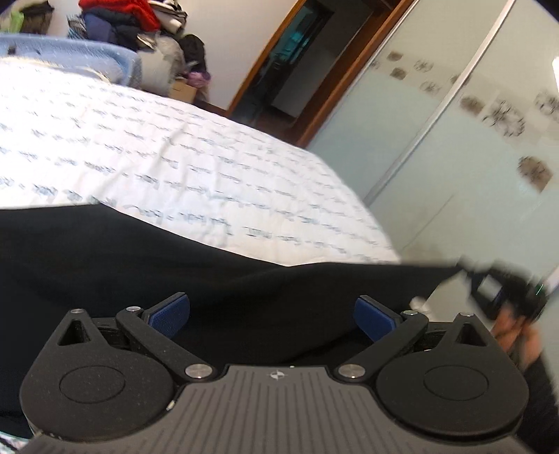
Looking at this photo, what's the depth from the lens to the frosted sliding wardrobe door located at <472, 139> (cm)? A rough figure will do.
The depth is 69 centimetres.
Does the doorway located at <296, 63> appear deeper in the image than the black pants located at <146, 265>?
Yes
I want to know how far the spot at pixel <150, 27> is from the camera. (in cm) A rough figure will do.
128 centimetres from the camera.
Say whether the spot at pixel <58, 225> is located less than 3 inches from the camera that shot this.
No
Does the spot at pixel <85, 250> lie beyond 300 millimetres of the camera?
No
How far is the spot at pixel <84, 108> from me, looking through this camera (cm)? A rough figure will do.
It's 35 centimetres away.
